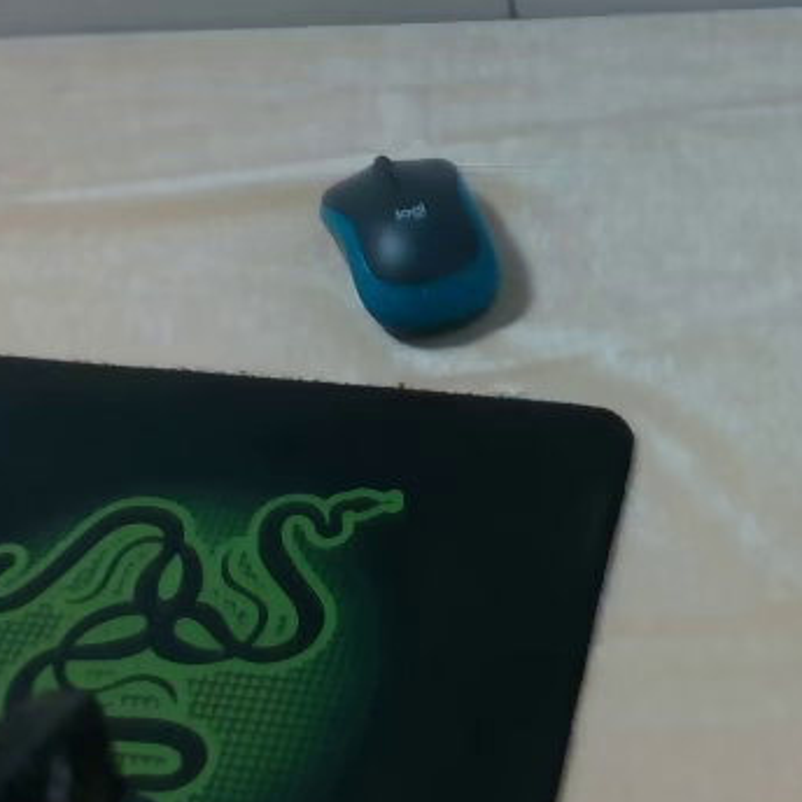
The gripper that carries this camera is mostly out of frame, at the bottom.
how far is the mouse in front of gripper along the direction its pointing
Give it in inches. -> 15.7
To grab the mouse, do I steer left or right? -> left
